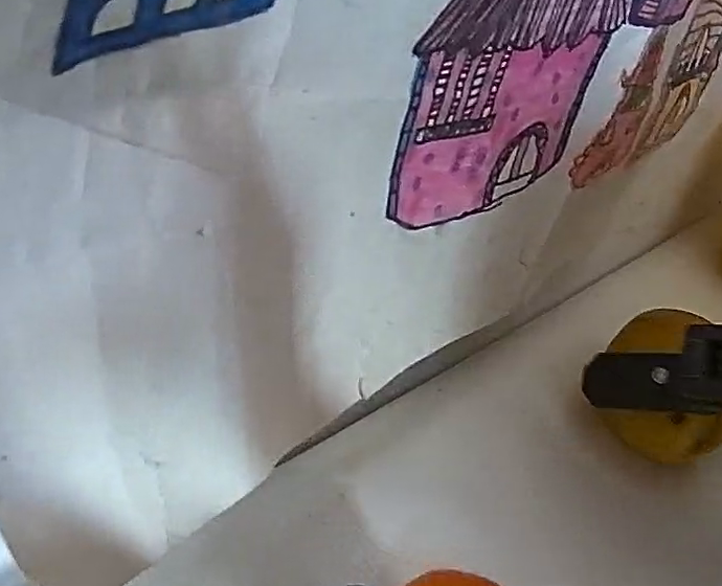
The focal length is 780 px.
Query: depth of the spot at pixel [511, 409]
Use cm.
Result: 25.2 cm.
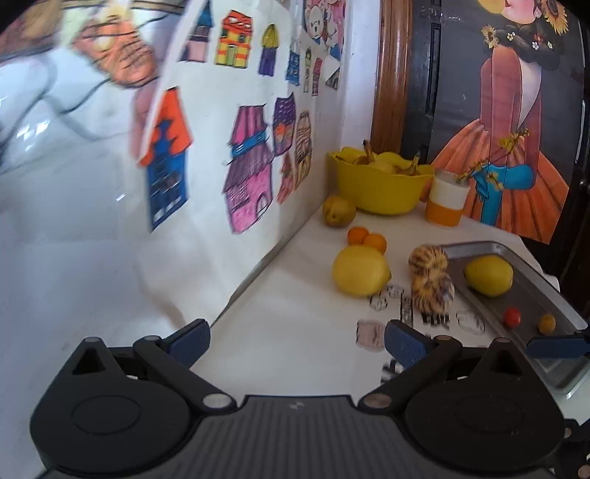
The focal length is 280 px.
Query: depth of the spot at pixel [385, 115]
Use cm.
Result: 54.2 cm.
